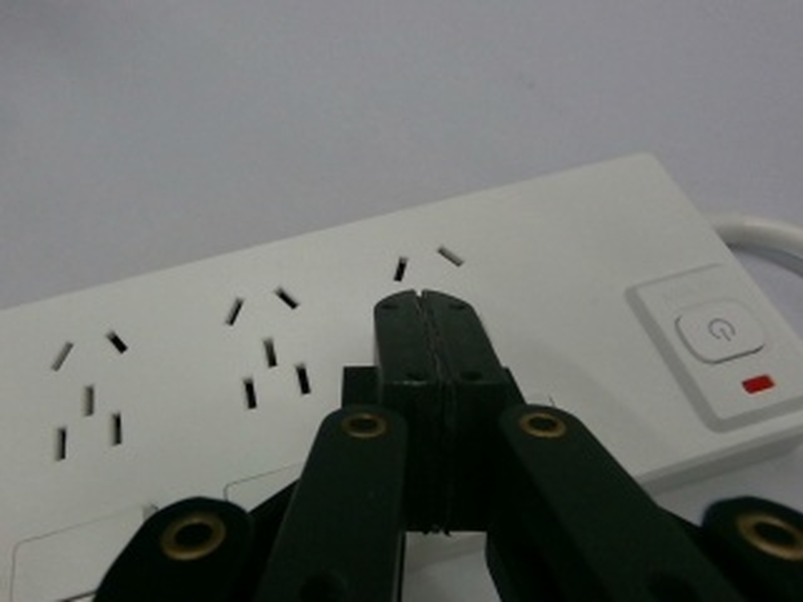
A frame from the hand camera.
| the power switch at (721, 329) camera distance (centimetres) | 12 |
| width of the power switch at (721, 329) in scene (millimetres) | 17 |
